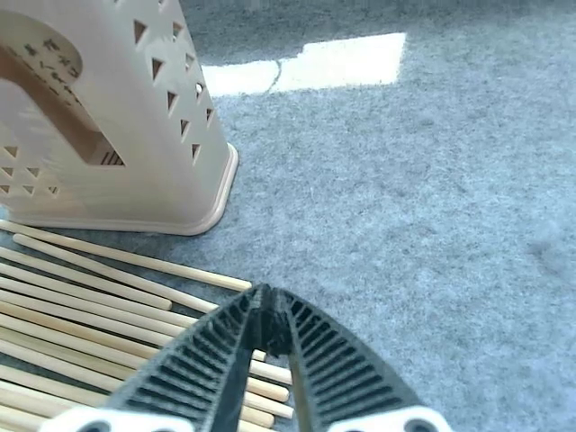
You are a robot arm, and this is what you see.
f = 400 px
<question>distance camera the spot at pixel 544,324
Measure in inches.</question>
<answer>Somewhere near 7.1 in.</answer>
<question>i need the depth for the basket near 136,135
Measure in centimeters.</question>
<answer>Maybe 17.5 cm.</answer>
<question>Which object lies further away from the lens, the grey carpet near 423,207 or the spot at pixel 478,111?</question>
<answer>The spot at pixel 478,111 is the more distant one.</answer>
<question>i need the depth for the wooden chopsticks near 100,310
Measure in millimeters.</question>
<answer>It's roughly 207 mm from the lens.</answer>
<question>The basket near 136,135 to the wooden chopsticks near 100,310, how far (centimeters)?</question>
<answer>They're about 9.4 cm apart.</answer>
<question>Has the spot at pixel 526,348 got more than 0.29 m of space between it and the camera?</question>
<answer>no</answer>
